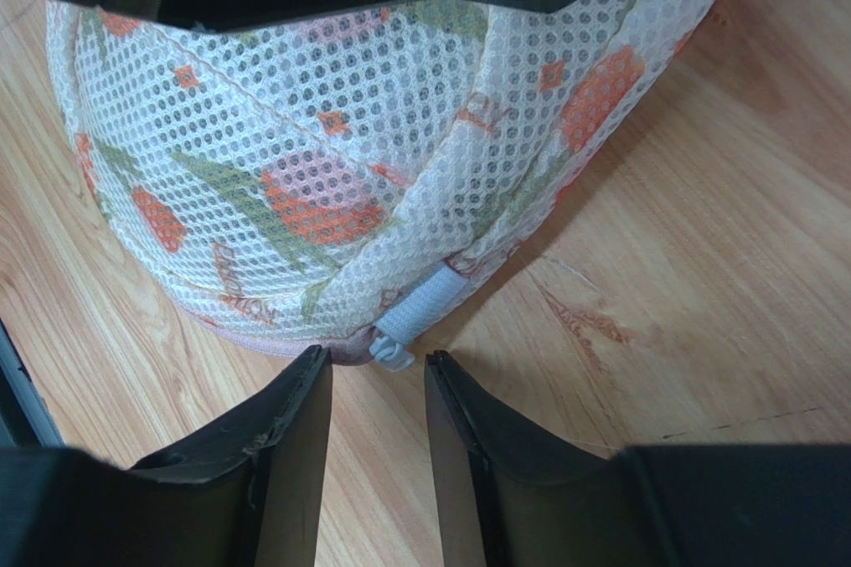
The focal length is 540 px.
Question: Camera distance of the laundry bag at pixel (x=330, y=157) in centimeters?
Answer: It's about 10.4 cm away.

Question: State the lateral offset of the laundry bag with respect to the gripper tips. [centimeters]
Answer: 0.9 cm to the left or so.

